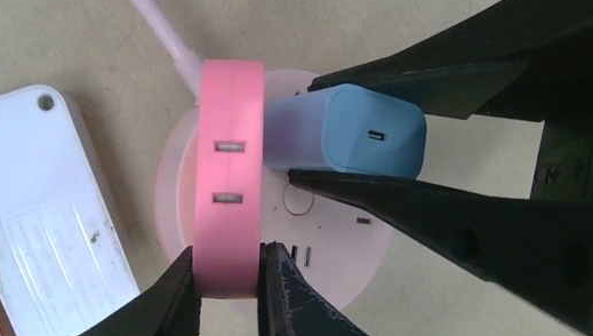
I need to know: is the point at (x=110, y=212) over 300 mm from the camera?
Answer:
nope
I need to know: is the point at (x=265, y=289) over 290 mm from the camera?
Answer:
nope
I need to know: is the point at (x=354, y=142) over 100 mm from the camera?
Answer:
yep
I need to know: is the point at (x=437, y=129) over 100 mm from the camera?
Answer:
yep
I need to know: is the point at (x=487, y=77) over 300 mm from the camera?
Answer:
nope
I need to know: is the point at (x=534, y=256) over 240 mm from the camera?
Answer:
nope
